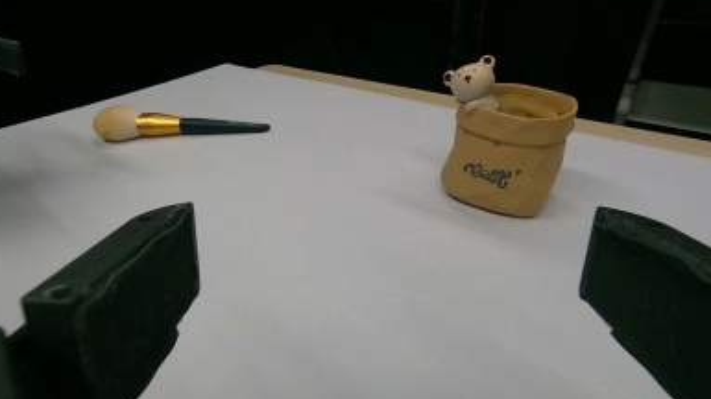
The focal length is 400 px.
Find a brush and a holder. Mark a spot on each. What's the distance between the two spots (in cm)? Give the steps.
Brush: at (176, 124), depth ≈ 43.9 cm
Holder: at (508, 148), depth ≈ 26.4 cm
Offset across the image ≈ 29.8 cm
Depth offset = 43.9 - 26.4 = 17.5 cm
Total distance = √(offset across the image² + depth offset²) = √(29.8² + 17.5²) = 34.6 cm
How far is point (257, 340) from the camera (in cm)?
21.1
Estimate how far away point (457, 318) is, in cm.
21.6
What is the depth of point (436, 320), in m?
0.22
